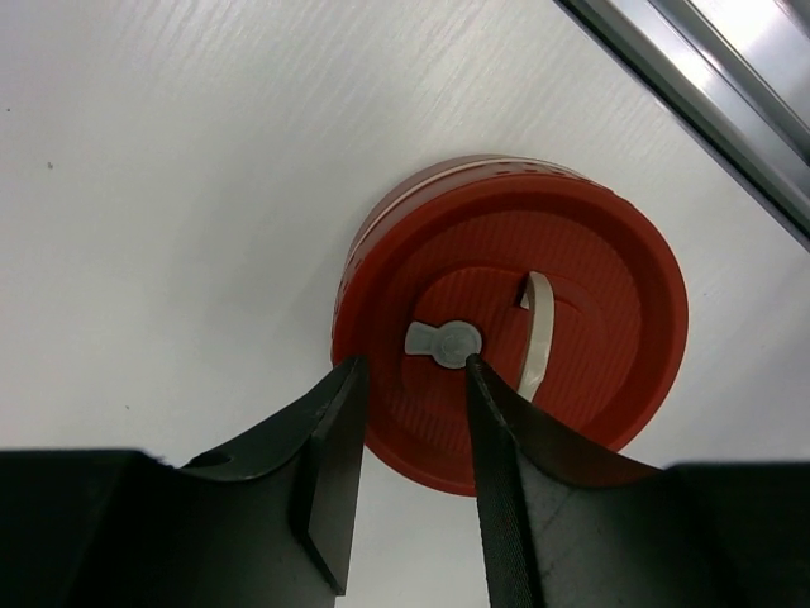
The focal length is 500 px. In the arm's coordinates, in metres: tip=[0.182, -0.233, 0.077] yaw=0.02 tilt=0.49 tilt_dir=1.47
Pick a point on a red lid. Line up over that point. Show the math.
Red lid: at (446, 252)
Where the gripper would land: (413, 358)
Error right in the picture ≈ 0.010 m
Error up in the picture ≈ 0.033 m
Picture right, in the arm's axes = (cos(yaw), sin(yaw)) = (cos(0.02), sin(0.02)) = (1.000, 0.020)
Picture up, in the arm's axes = (-sin(yaw), cos(yaw)) = (-0.020, 1.000)
Move = error right × picture right + error up × picture up = 0.010 × (1.000, 0.020) + 0.033 × (-0.020, 1.000) = (0.009, 0.033) m
Target = tip + move = (0.182, -0.233) + (0.009, 0.033) = (0.191, -0.200) m
Length of the move = √(0.009² + 0.033²) = 0.034 m
Lined up before moving (within 0.02 m)? 0.034 ≥ 0.02, so no
